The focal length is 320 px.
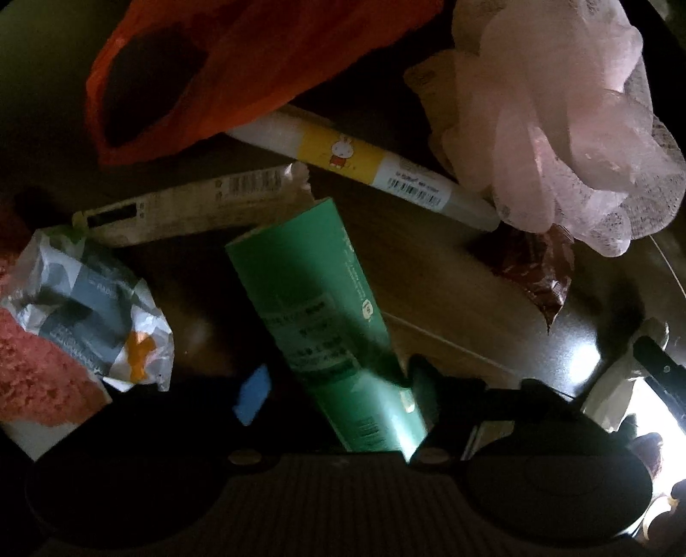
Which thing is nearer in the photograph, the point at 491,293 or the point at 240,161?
the point at 240,161

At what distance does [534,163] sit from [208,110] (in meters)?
0.107

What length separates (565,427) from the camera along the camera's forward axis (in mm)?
61

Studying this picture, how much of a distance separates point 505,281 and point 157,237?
0.567ft

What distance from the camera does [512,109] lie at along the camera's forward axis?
0.070 metres

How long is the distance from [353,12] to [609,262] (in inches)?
7.31

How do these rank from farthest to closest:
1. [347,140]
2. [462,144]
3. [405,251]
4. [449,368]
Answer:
[449,368], [405,251], [347,140], [462,144]

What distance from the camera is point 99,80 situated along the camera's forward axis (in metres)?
0.101

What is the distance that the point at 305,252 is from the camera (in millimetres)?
107

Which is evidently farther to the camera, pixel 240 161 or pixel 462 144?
pixel 240 161

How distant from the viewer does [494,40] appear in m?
0.064

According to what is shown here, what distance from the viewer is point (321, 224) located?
10.8 centimetres

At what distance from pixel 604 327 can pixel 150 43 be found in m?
0.310

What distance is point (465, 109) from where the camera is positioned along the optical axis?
0.086 metres

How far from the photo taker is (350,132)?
123 millimetres

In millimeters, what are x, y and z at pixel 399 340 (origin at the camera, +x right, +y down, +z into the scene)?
(30, 29, 159)

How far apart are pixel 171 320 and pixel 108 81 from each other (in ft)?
0.437

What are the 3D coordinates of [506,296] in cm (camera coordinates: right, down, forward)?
(8.5, 0.6, 15.1)

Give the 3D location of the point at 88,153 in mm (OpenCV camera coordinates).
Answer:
(-132, -69, 121)

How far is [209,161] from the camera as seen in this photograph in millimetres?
127

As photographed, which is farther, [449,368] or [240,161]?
[449,368]

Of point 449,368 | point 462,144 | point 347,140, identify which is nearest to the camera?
point 462,144

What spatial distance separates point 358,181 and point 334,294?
0.052 metres
